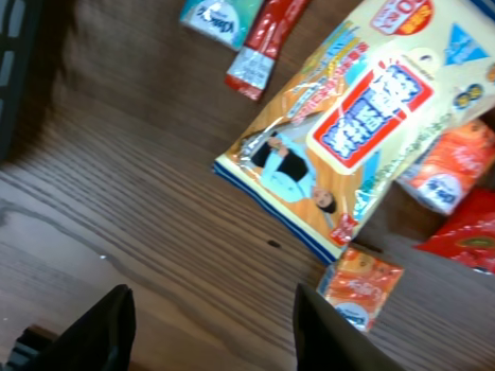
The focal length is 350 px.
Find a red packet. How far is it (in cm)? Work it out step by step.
Position in the image: (248, 74)
Opposite edges: (254, 29), (282, 43)
Apparent size = √((282 - 254)² + (43 - 29)²) = 31 px
Real size ≈ 2.5 cm
Distance from the camera = focal length × real size / apparent size = 350 × 2.5 / 31 = 28.2 cm
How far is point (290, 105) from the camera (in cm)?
27.7
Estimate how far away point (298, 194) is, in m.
0.286
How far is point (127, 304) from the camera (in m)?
0.090
